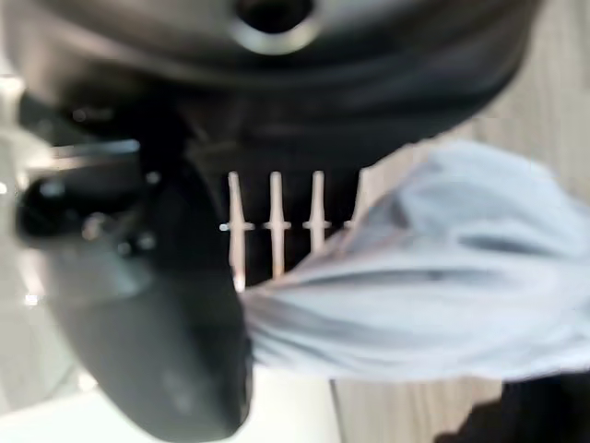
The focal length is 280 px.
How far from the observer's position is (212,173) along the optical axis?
8.0 centimetres

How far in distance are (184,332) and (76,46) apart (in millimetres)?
55

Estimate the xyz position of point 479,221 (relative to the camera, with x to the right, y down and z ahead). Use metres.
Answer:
(0.057, -0.003, 0.085)

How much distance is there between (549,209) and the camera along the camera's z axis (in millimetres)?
83

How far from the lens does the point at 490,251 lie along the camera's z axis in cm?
8.1

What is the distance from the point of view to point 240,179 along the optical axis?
0.086 m

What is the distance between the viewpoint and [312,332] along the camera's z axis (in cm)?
7.6

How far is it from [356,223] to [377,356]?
41 mm

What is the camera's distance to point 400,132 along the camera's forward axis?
0.230 feet

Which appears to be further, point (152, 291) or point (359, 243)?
point (359, 243)

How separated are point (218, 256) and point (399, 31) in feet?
0.180

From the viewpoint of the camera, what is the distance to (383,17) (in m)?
0.048

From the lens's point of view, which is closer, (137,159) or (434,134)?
(137,159)

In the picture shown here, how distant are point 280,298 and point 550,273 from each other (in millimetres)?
74

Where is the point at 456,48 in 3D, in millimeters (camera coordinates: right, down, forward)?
(30, -33, 51)

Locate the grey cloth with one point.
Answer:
[433,295]

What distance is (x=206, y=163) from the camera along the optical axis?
7.5 centimetres
